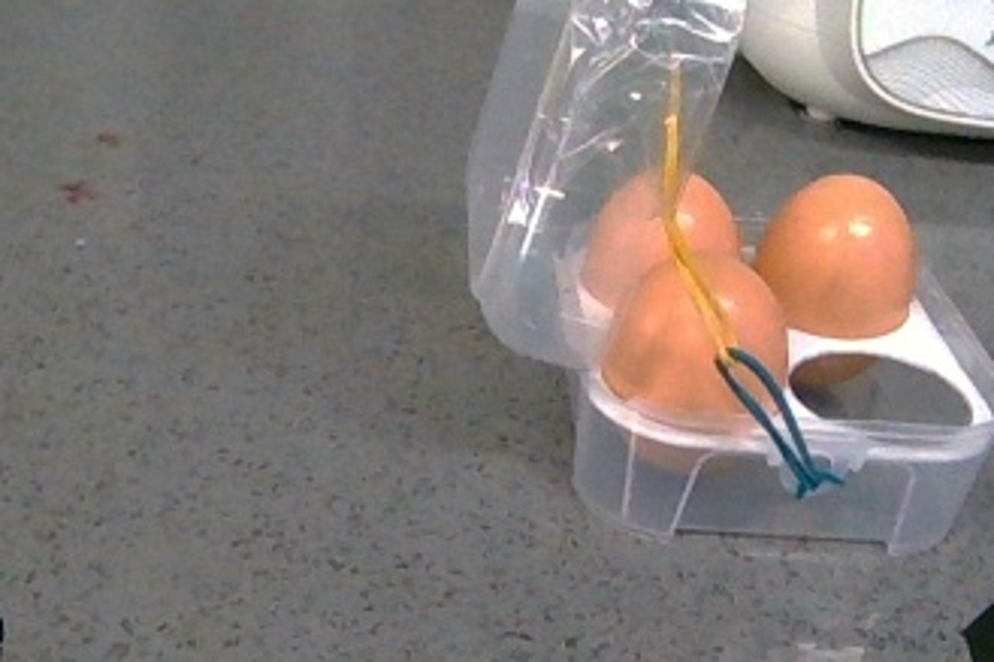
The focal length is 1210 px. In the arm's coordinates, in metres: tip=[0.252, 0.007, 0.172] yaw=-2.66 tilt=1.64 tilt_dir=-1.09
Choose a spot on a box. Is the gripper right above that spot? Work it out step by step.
Box: at (781, 479)
Spot straight below the gripper: below the picture
Offset right in the picture ~ 0.083 m
Offset up in the picture ~ 0.145 m
Picture right, in the arm's axes = (cos(yaw), sin(yaw)) = (cos(-2.66), sin(-2.66)) = (-0.886, -0.463)
Picture up, in the arm's axes = (-sin(yaw), cos(yaw)) = (0.463, -0.886)
Move = offset right * picture right + offset up * picture up = 0.083 * (-0.886, -0.463) + 0.145 * (0.463, -0.886) = (-0.006, -0.167) m
Target = tip + move = (0.252, 0.007) + (-0.006, -0.167) = (0.246, -0.160) m
Distance to move = sqrt((-0.006)**2 + (-0.167)**2) = 0.167 m
Lined up (within 0.02 m)? 0.167 >= 0.02, so no
